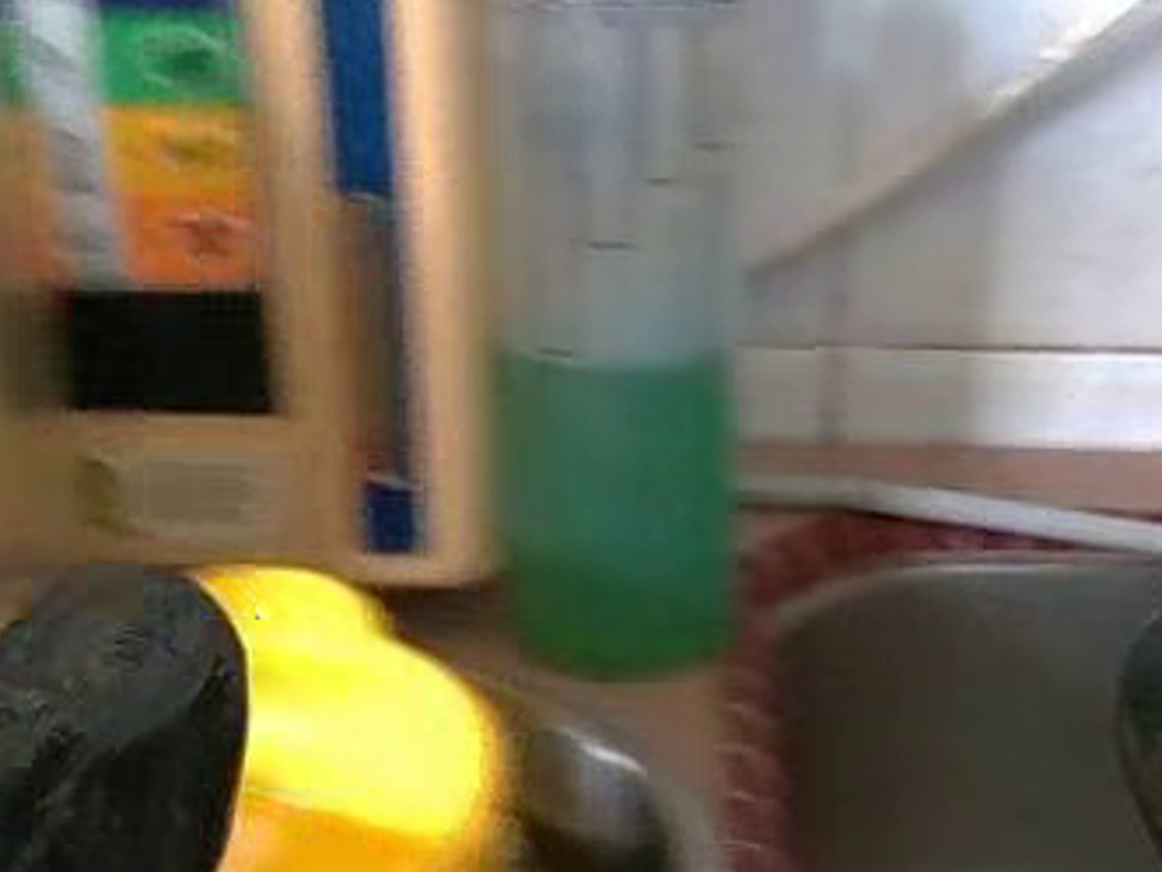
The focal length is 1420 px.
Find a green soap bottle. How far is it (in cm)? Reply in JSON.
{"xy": [624, 323], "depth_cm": 32.6}
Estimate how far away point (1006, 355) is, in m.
0.511
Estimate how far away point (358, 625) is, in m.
0.262
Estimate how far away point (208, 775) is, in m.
0.090
